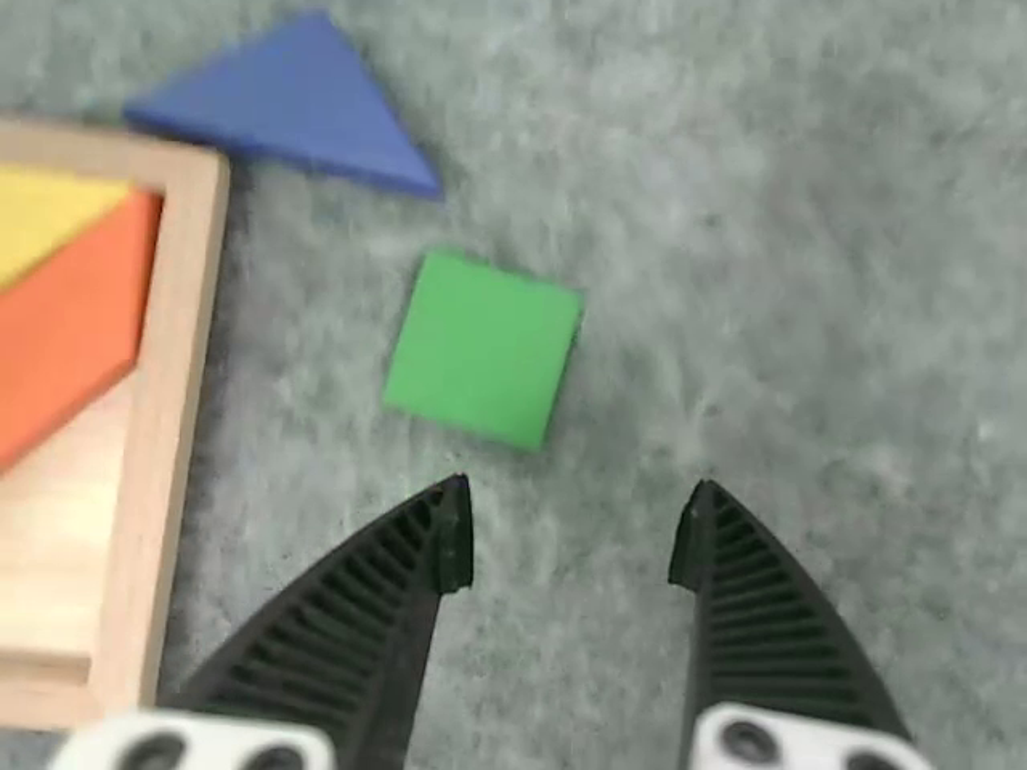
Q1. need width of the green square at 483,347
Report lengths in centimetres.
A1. around 4 centimetres

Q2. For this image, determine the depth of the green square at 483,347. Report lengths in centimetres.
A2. around 16 centimetres

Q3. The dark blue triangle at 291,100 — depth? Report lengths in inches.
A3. around 6 inches

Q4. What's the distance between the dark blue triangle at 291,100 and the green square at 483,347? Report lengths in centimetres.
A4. around 7 centimetres

